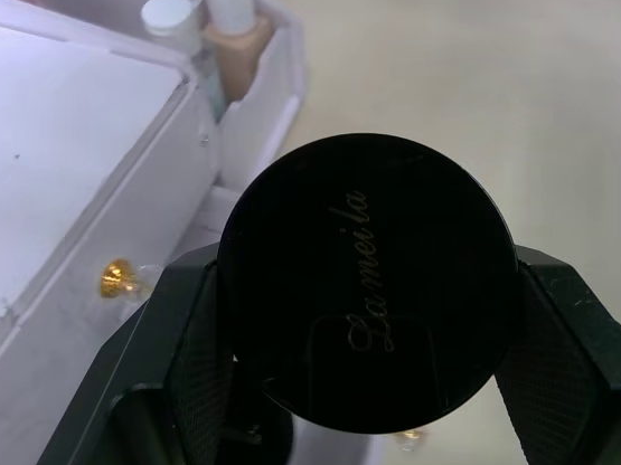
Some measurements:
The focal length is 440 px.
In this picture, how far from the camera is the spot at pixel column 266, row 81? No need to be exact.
26cm
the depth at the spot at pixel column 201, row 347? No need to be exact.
7cm
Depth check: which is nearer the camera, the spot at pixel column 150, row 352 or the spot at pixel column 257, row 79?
The spot at pixel column 150, row 352
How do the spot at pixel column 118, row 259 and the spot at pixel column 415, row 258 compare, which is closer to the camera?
The spot at pixel column 415, row 258
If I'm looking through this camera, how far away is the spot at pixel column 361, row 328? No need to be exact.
8cm
